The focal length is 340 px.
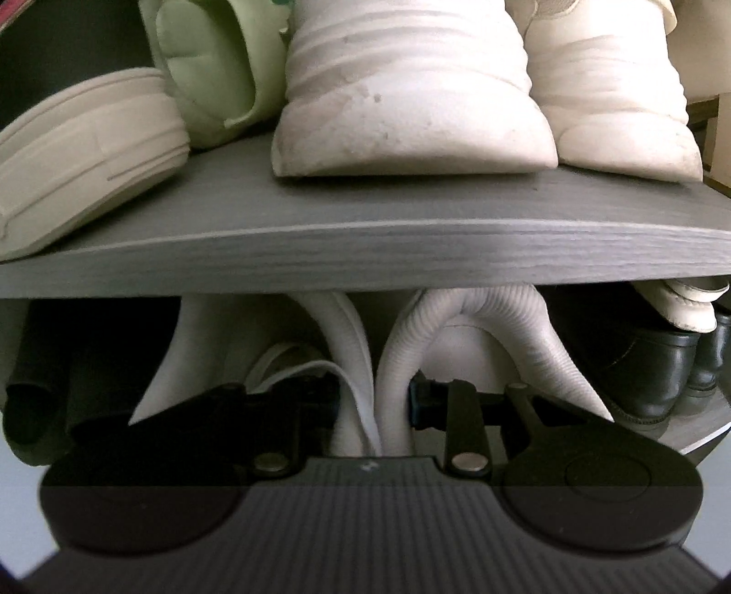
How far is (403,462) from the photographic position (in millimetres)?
59

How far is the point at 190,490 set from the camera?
0.046 meters

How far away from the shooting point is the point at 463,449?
0.206 ft

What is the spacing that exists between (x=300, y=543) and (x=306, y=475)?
1.7cm

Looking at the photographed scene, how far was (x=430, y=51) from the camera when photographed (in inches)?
3.26

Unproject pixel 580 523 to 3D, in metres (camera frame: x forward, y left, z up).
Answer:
(0.038, -0.033, -0.036)

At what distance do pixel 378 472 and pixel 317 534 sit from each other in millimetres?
18

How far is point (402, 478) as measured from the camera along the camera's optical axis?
55 millimetres

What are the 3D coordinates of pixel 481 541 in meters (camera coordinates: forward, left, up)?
(0.039, -0.016, -0.036)

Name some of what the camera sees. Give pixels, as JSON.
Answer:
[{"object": "cream sole", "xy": [82, 151]}, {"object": "pale green slipper", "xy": [214, 68]}, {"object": "grey shelf board", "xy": [365, 255]}]

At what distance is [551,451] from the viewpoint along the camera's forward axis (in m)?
0.057

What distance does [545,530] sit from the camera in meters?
0.038

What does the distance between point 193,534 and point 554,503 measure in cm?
5.8

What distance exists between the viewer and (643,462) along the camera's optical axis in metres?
0.046

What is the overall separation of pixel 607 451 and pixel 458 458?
0.107 ft

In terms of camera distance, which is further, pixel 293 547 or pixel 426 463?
pixel 426 463
